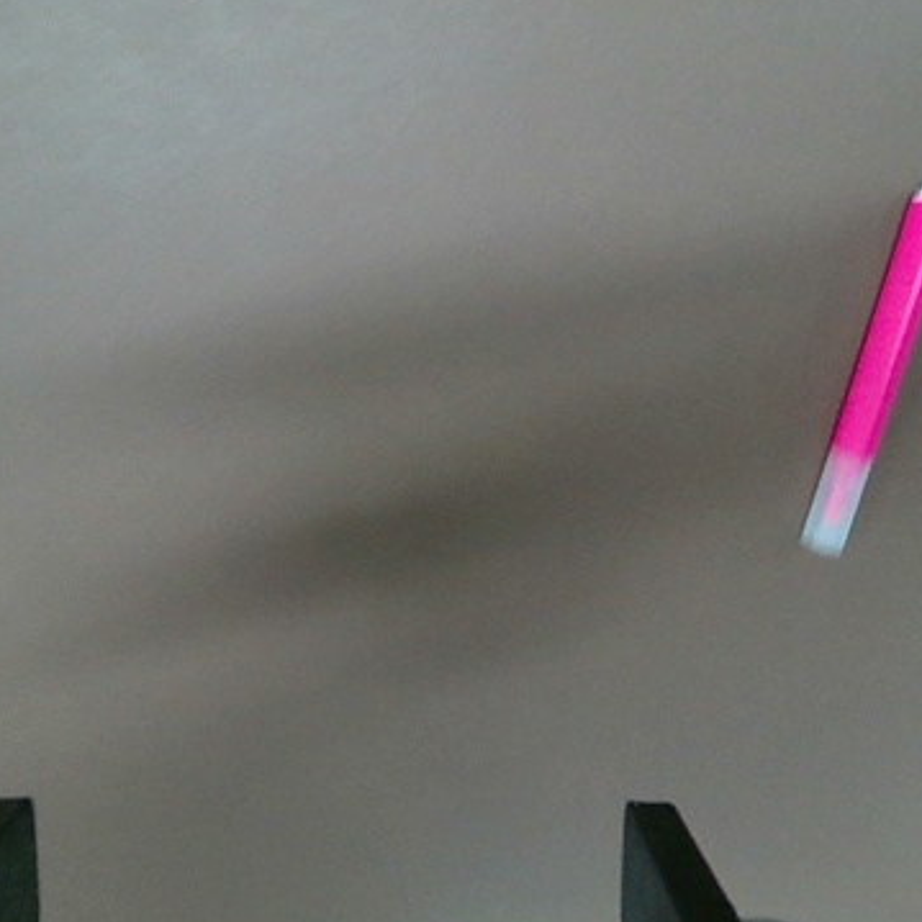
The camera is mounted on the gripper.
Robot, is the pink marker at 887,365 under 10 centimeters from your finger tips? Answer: No
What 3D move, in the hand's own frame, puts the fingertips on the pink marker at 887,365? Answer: Right by 17.6 centimeters / up by 7.5 centimeters / forward by 17.7 centimeters
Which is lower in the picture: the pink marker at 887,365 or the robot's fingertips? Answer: The robot's fingertips
